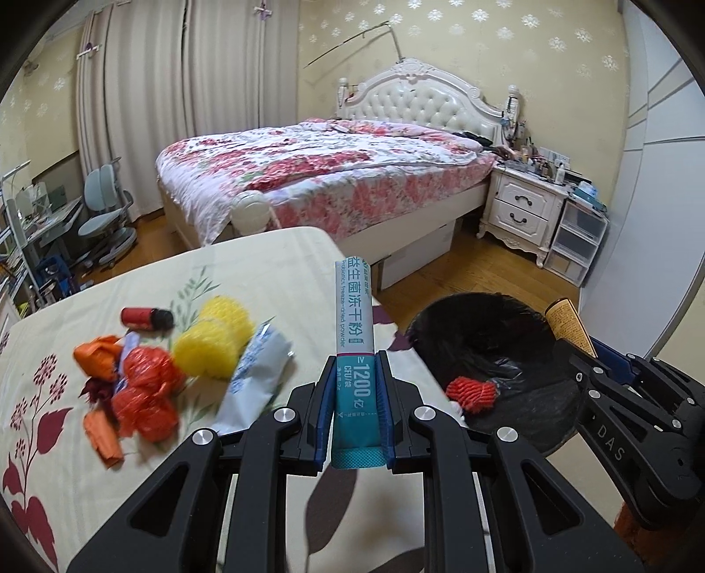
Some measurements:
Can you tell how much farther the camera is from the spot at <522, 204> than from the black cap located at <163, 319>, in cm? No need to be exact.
119

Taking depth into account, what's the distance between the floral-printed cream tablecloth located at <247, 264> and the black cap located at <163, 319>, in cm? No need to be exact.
13

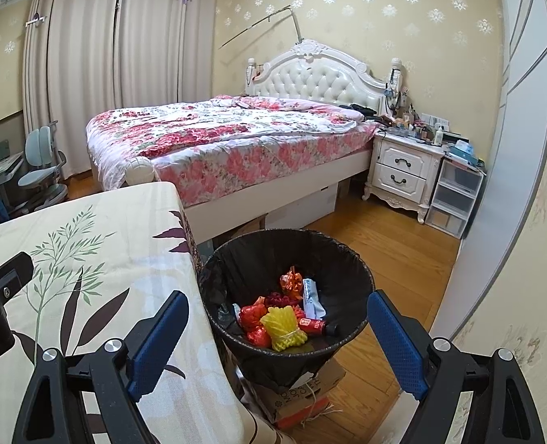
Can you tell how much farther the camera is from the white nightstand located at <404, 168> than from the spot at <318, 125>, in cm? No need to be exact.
25

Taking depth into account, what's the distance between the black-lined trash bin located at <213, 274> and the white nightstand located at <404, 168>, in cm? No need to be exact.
163

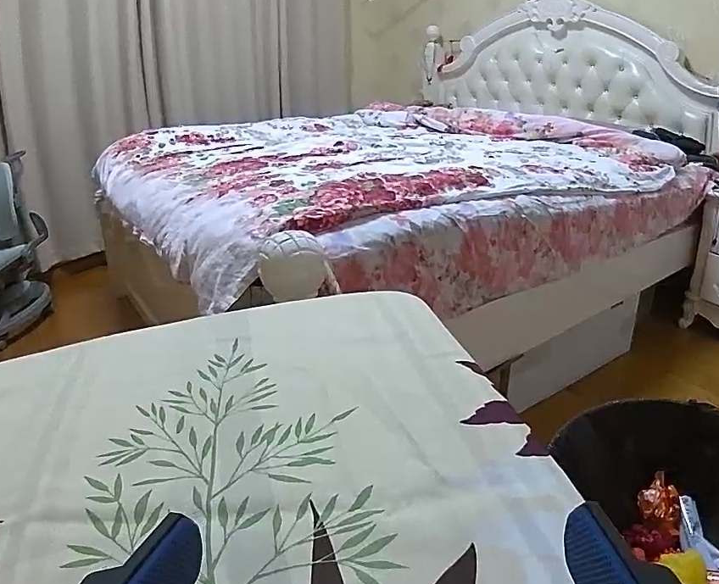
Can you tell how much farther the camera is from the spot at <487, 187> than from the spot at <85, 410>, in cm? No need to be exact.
67

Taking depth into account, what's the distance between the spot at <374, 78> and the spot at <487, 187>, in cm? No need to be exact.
268

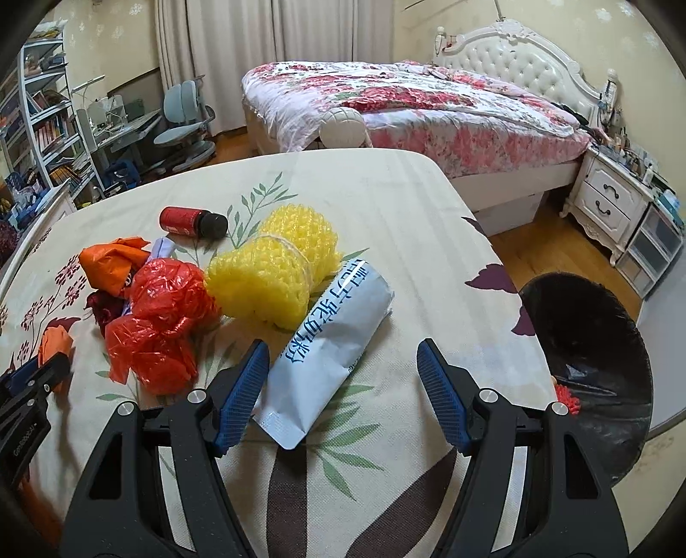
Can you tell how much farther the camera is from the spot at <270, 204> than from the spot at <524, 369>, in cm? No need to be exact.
10

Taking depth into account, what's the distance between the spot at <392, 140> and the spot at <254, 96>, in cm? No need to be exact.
80

